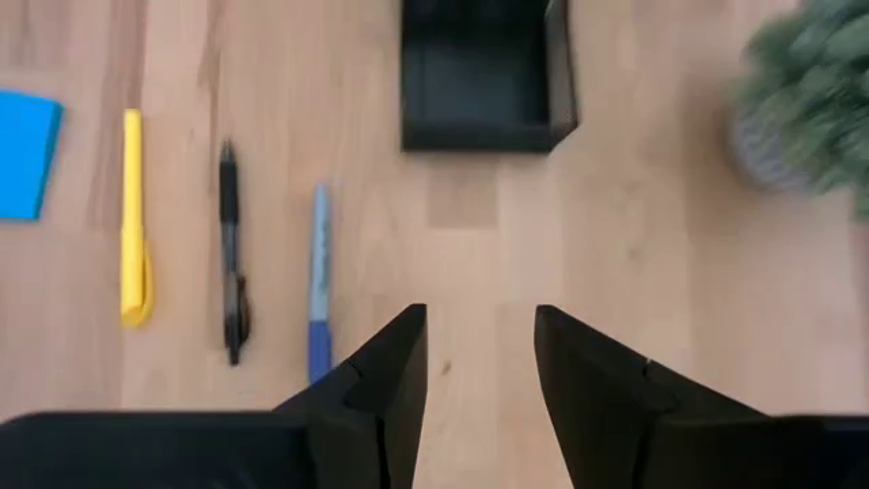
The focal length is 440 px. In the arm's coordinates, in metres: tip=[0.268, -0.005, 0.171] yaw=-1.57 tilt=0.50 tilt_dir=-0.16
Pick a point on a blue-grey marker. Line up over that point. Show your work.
Blue-grey marker: pixel (321, 251)
Where the gripper would land: (428, 312)
Offset right in the picture: about -0.069 m
Offset up in the picture: about 0.038 m
Picture right, in the arm's axes = (cos(yaw), sin(yaw)) = (cos(-1.57), sin(-1.57)) = (0.001, -1.000)
Picture up, in the arm's axes = (-sin(yaw), cos(yaw)) = (1.000, 0.001)
Move = offset right * picture right + offset up * picture up = -0.069 * (0.001, -1.000) + 0.038 * (1.000, 0.001) = (0.038, 0.069) m
Goal = tip + move = (0.268, -0.005) + (0.038, 0.069) = (0.306, 0.064) m
Length of the move = sqrt(0.038^2 + 0.069^2) = 0.079 m
Already lined up (within 0.02 m)? 0.079 >= 0.02, so no
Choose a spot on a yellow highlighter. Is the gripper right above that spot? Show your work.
Yellow highlighter: pixel (137, 280)
Where the gripper would land: (428, 312)
Offset right in the picture: about -0.179 m
Offset up in the picture: about 0.019 m
Picture right, in the arm's axes = (cos(yaw), sin(yaw)) = (cos(-1.57), sin(-1.57)) = (0.001, -1.000)
Picture up, in the arm's axes = (-sin(yaw), cos(yaw)) = (1.000, 0.001)
Move = offset right * picture right + offset up * picture up = -0.179 * (0.001, -1.000) + 0.019 * (1.000, 0.001) = (0.019, 0.179) m
Goal = tip + move = (0.268, -0.005) + (0.019, 0.179) = (0.287, 0.174) m
Length of the move = sqrt(0.019^2 + 0.179^2) = 0.180 m
Lined up (within 0.02 m)? 0.180 >= 0.02, so no
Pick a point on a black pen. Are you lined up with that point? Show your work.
Black pen: pixel (236, 310)
Where the gripper would land: (428, 312)
Offset right in the picture: about -0.121 m
Offset up in the picture: about 0.001 m
Picture right, in the arm's axes = (cos(yaw), sin(yaw)) = (cos(-1.57), sin(-1.57)) = (0.001, -1.000)
Picture up, in the arm's axes = (-sin(yaw), cos(yaw)) = (1.000, 0.001)
Move = offset right * picture right + offset up * picture up = -0.121 * (0.001, -1.000) + 0.001 * (1.000, 0.001) = (0.001, 0.121) m
Goal = tip + move = (0.268, -0.005) + (0.001, 0.121) = (0.269, 0.116) m
Length of the move = sqrt(0.001^2 + 0.121^2) = 0.121 m
Lined up (within 0.02 m)? 0.121 >= 0.02, so no
